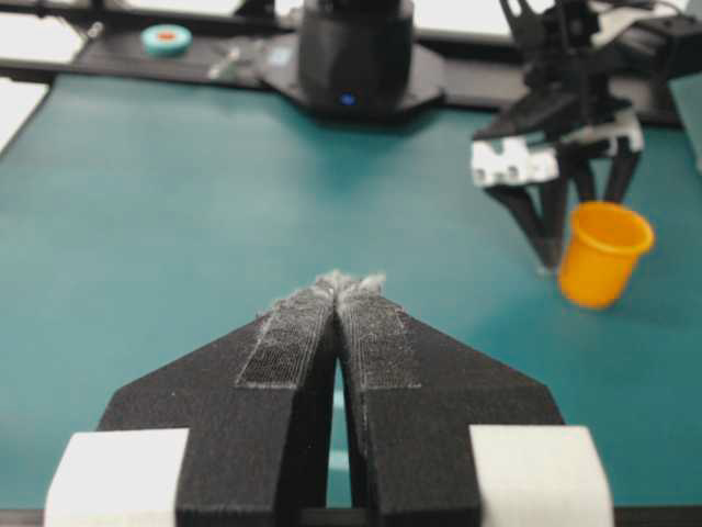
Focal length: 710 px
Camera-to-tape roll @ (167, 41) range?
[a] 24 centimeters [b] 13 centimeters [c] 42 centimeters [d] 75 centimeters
d
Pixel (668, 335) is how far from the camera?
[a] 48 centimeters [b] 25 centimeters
a
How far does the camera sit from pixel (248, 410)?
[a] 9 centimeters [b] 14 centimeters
a
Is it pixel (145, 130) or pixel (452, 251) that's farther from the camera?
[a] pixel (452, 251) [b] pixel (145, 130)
b
